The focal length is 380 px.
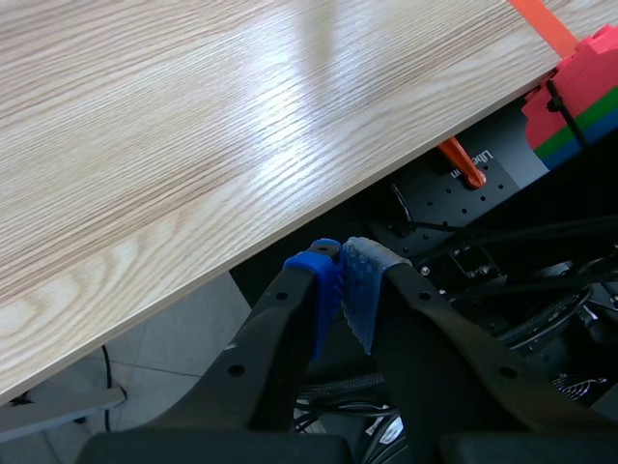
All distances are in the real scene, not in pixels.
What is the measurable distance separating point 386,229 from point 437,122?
8.93 inches

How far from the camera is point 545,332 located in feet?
1.076

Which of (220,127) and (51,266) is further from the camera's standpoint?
(220,127)

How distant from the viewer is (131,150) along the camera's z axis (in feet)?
0.659

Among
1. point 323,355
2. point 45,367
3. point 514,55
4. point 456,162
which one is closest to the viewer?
point 45,367

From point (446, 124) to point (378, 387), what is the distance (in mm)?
262

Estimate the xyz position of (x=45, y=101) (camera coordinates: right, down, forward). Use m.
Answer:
(-0.145, -0.075, 0.205)

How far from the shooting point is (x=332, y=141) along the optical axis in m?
0.212

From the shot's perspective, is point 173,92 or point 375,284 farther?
point 173,92

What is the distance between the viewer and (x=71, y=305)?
0.177 metres

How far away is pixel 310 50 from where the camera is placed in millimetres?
228

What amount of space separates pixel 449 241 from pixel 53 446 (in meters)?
0.909

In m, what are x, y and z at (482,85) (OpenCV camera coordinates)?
(0.105, -0.095, 0.231)

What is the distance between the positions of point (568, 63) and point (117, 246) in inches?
10.97

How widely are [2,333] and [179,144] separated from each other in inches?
4.78

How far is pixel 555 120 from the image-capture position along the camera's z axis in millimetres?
252

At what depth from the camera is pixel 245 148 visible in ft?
0.678

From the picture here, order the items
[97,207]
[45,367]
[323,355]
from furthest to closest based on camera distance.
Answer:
1. [323,355]
2. [97,207]
3. [45,367]

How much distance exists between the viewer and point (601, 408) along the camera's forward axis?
0.354 meters

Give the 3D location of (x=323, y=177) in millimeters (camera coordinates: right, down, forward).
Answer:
(6, -34, 206)

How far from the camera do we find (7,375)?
166 mm

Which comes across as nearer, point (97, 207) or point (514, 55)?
point (97, 207)

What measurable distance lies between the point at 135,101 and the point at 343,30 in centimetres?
13.2
